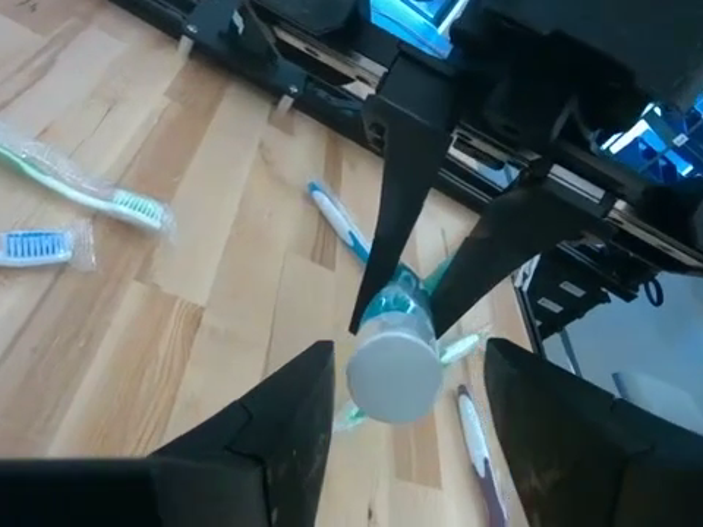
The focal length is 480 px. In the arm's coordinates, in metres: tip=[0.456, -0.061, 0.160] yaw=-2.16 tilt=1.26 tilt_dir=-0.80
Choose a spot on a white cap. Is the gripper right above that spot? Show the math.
White cap: pixel (393, 368)
Spot straight below the gripper: (412, 353)
Gap right in the image ≈ -0.002 m
Gap up in the image ≈ -0.002 m
Image right, in the arm's axes = (cos(yaw), sin(yaw)) = (cos(-2.16), sin(-2.16)) = (-0.556, -0.831)
Image up, in the arm's axes = (-sin(yaw), cos(yaw)) = (0.831, -0.556)
Move = gap right × image right + gap up × image up = -0.002 × (-0.556, -0.831) + (-0.002) × (0.831, -0.556) = (-0.001, 0.003) m
Target = tip + move = (0.456, -0.061) + (-0.001, 0.003) = (0.455, -0.058) m
Distance to move = √((-0.001)² + 0.003²) = 0.003 m
Lined up (within 0.02 m)? 0.003 < 0.02, so yes
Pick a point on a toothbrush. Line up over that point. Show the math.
Toothbrush: pixel (129, 207)
Spot straight below the gripper: (412, 353)
Gap right in the image ≈ -0.092 m
Gap up in the image ≈ 0.170 m
Image right, in the arm's axes = (cos(yaw), sin(yaw)) = (cos(-2.16), sin(-2.16)) = (-0.556, -0.831)
Image up, in the arm's axes = (-sin(yaw), cos(yaw)) = (0.831, -0.556)
Move = gap right × image right + gap up × image up = -0.092 × (-0.556, -0.831) + 0.170 × (0.831, -0.556) = (0.192, -0.018) m
Target = tip + move = (0.456, -0.061) + (0.192, -0.018) = (0.648, -0.079) m
Distance to move = √(0.192² + (-0.018)²) = 0.193 m
Lined up to begin with (within 0.02 m)? 0.193 ≥ 0.02, so no
